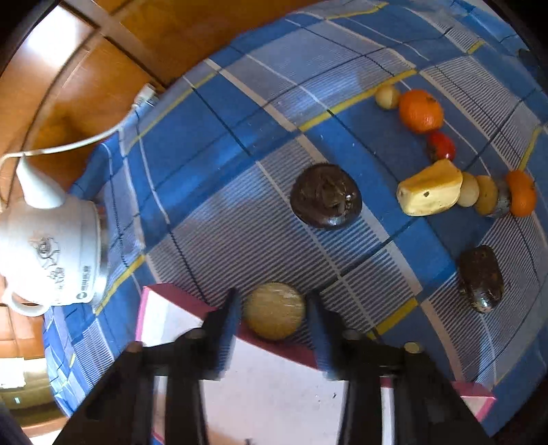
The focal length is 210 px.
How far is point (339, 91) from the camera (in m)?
0.15
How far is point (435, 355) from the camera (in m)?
0.10
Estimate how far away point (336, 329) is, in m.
0.08
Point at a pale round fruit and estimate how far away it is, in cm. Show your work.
Pixel: (274, 310)
Endpoints: (251, 290), (296, 330)
Apparent size = √((296 − 251)² + (330 − 290)²) = 60 px
Actual size ≈ 3.6 cm
Distance = focal length × actual size / apparent size = 210 × 3.6 / 60 = 12.6 cm
